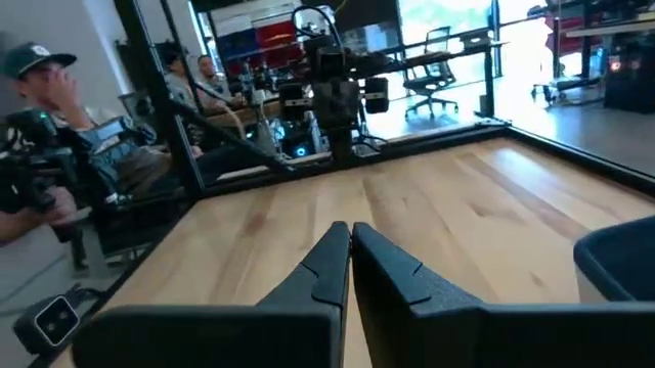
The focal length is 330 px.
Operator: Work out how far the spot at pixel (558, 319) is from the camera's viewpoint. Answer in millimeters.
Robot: 34
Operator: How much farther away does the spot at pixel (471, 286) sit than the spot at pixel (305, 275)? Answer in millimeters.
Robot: 234
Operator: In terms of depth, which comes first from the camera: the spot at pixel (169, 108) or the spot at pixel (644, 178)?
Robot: spot at pixel (644, 178)
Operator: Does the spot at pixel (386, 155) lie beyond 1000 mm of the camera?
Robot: Nope
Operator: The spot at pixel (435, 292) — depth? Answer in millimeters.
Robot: 62
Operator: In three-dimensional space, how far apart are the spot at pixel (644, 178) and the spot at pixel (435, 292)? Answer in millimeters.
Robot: 454
